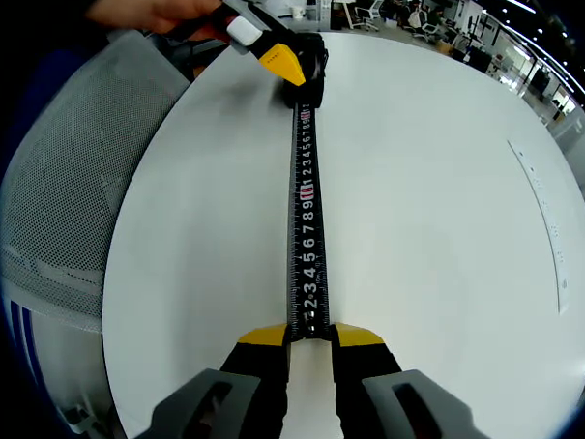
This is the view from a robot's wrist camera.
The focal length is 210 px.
Prompt: Looking at this photo, what's the depth of the blade at (x=307, y=213) (centimetres)?
Response: 14.1 cm

Prompt: Tell me the distance from the viewpoint to the spot at pixel (x=380, y=319). Give it in centimetres.
Response: 12.1 cm

Prompt: Between the spot at pixel (x=216, y=291) and the spot at pixel (x=380, y=319), how far is it (centimetres)?
Response: 12.1 cm

Prompt: The spot at pixel (x=158, y=187) — depth (centimetres)?
Response: 19.1 cm

Prompt: depth of the spot at pixel (x=371, y=274)
Give it in centimetres.
Response: 13.5 cm

Prompt: How far away from the viewer does the spot at pixel (x=255, y=144) sit (centimetres)?
Response: 19.7 cm

